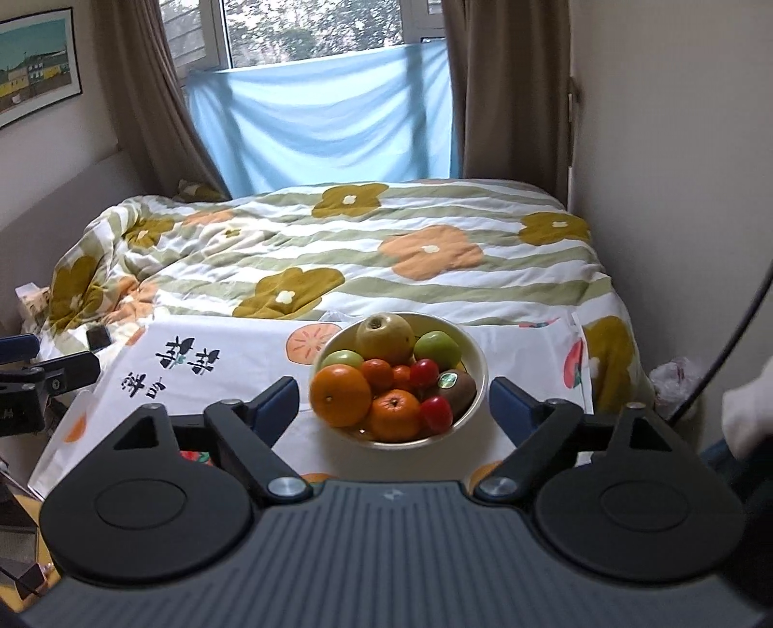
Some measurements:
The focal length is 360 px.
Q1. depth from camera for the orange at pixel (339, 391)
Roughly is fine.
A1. The camera is 326 millimetres from the orange at pixel (339, 391).

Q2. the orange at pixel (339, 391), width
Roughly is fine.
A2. Around 60 millimetres, I'd say.

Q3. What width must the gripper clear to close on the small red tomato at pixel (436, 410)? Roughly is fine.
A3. About 29 millimetres.

